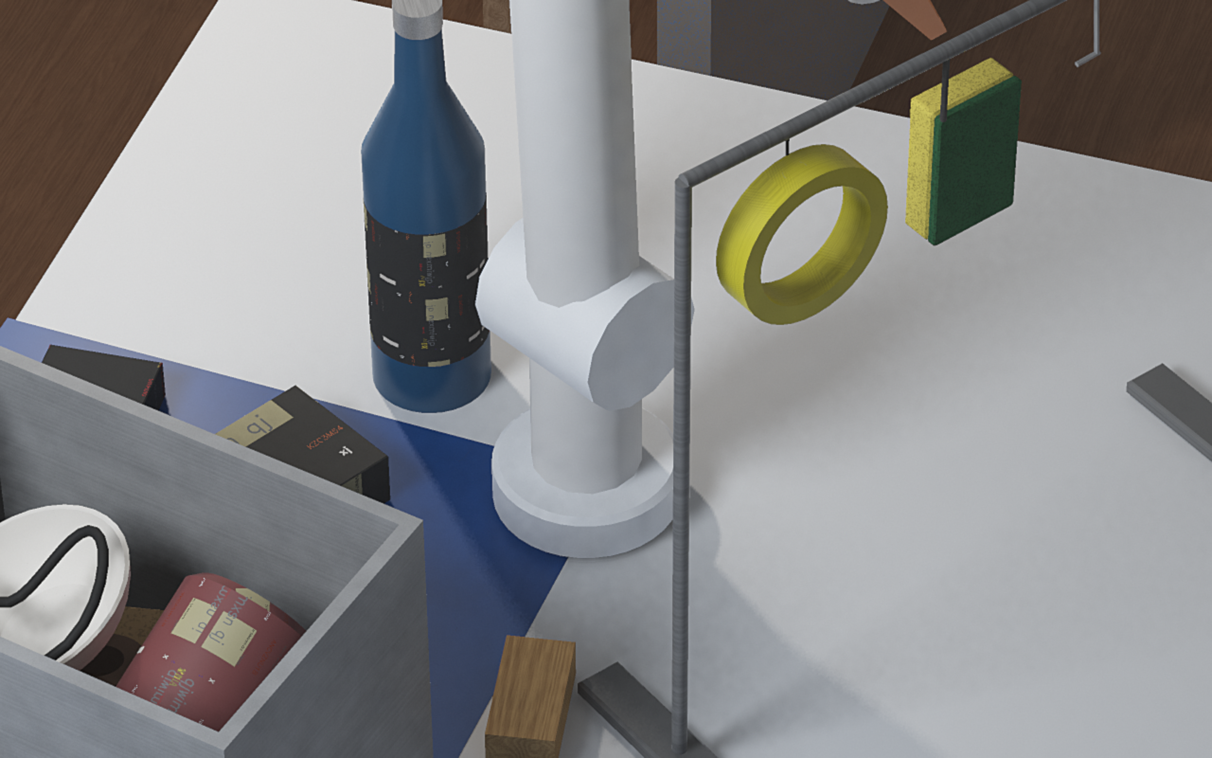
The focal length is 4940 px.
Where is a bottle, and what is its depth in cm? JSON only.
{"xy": [425, 227], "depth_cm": 301.4}
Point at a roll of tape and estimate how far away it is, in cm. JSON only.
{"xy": [771, 211], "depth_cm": 261.8}
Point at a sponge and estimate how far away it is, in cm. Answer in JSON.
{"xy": [963, 152], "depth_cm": 273.3}
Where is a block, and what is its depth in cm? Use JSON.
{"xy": [530, 698], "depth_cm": 290.0}
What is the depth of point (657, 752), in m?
2.89
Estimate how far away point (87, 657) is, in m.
2.74
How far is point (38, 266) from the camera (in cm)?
461.2
